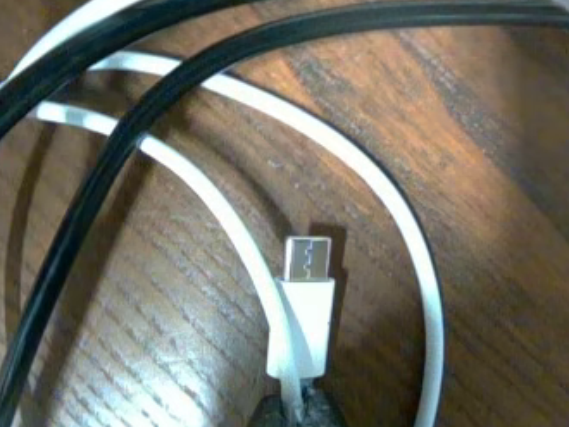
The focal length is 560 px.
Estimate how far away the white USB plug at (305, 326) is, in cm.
9.5
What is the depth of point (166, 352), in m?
0.10
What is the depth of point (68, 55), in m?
0.09
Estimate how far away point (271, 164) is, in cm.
9.7
